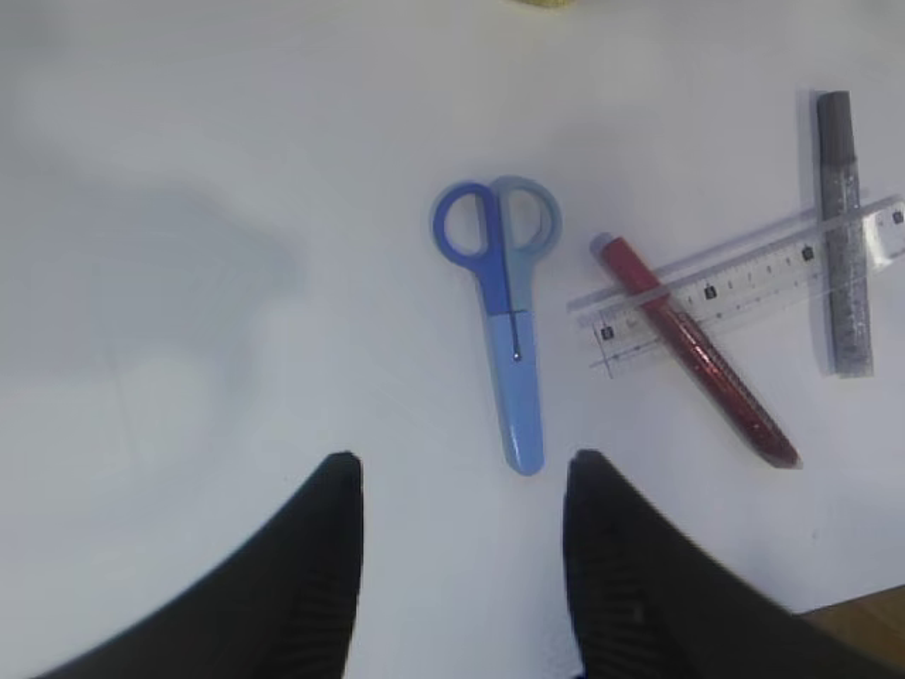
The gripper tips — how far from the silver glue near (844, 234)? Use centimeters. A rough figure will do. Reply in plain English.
The straight-line distance between the gripper tips and the silver glue near (844, 234) is 27 centimeters.
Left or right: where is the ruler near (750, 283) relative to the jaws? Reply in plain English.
The lateral correction needed for the ruler near (750, 283) is to the right.
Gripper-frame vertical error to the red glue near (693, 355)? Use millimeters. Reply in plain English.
For the arm to point straight at the red glue near (693, 355), its up/down shift in the tool frame is 49 millimeters down.
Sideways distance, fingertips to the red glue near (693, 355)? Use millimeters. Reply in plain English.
Relative to the jaws, the side-to-side position of the red glue near (693, 355) is 99 millimeters to the right.
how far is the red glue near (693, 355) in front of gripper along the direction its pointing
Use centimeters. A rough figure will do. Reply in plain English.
Moving straight along its axis, the tool tip reaches the level of the red glue near (693, 355) after 17 centimeters.
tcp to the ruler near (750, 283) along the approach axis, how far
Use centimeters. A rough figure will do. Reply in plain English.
The gripper's remaining advance to be level with the ruler near (750, 283) is 19 centimeters.
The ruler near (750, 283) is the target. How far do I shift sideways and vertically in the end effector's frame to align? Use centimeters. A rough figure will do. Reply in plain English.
To center the ruler near (750, 283) on the tool axis, the gripper moves 12 centimeters to the right and 2 centimeters down.
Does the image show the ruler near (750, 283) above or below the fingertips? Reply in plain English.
In the image, the ruler near (750, 283) is above the fingertips.
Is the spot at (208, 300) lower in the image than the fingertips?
No.
